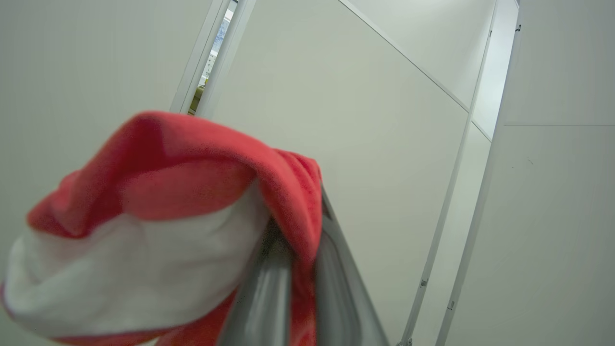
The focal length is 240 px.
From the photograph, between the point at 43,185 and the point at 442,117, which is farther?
the point at 442,117

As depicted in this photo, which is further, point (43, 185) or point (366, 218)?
point (366, 218)

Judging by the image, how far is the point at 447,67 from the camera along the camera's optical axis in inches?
34.73

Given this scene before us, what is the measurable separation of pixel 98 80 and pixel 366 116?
24.74 inches

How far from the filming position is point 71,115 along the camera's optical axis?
14.79 inches

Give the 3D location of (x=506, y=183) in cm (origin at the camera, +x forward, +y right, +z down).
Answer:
(83.6, 73.5, 4.5)

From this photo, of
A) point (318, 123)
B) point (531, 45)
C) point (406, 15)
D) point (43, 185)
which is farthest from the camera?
point (531, 45)

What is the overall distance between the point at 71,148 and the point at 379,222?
82.7 centimetres

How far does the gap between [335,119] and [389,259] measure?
600 millimetres

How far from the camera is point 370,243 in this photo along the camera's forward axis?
82.9 cm

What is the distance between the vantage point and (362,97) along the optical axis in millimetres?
688

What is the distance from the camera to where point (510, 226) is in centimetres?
82.1

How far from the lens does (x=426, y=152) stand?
2.964ft

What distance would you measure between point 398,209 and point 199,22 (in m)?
0.82

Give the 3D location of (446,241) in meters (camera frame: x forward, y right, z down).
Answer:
(1.018, 0.620, 0.308)

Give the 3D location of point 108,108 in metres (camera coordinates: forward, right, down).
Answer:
(0.403, -0.346, -0.110)

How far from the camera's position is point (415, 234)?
0.97m

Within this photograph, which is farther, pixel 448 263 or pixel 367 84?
pixel 448 263

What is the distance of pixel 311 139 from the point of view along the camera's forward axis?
636mm

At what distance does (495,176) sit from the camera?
863 mm

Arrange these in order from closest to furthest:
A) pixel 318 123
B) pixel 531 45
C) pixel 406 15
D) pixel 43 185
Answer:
pixel 43 185
pixel 318 123
pixel 406 15
pixel 531 45

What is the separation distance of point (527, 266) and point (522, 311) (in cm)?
14.5

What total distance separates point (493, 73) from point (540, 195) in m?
0.59
